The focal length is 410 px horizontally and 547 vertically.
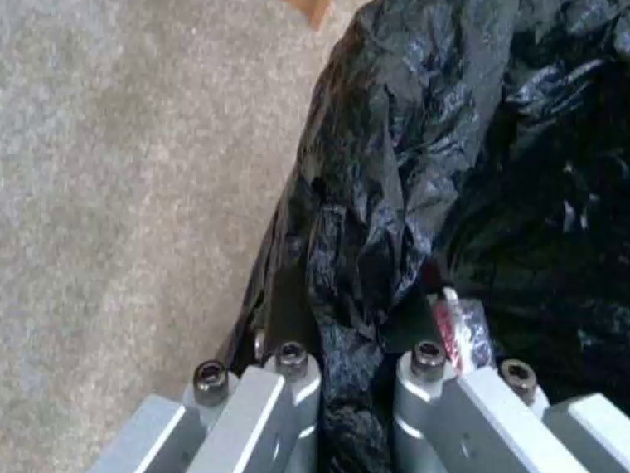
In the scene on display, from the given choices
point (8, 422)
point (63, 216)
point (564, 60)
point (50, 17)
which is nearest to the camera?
point (564, 60)

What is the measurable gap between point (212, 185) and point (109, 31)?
0.518 ft

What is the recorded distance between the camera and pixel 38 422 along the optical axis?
0.948 feet

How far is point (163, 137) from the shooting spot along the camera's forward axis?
0.391 meters

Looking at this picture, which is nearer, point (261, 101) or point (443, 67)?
point (443, 67)

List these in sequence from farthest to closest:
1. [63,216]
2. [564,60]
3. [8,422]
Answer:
[63,216], [8,422], [564,60]

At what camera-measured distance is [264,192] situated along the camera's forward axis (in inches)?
16.28

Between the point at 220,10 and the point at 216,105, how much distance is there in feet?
0.317

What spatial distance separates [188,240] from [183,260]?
0.050 ft

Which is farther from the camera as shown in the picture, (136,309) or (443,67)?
(136,309)

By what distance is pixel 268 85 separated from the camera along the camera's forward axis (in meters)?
0.453

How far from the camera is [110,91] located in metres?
0.384

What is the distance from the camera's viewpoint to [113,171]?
36.3cm

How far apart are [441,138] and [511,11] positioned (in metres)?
0.052

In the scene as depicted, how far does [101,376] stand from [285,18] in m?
0.358

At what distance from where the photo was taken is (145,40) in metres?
0.414

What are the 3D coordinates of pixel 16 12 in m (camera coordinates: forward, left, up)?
(0.372, 0.280, 0.158)

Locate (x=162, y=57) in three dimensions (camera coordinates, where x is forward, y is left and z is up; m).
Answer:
(0.415, 0.158, 0.138)

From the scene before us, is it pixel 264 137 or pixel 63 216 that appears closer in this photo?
pixel 63 216

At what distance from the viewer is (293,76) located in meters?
0.470

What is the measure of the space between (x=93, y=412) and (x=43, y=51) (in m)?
0.254

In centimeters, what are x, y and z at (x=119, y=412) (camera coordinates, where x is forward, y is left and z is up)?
(31.0, 15.5, -10.5)

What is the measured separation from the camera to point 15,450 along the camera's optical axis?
0.916 ft
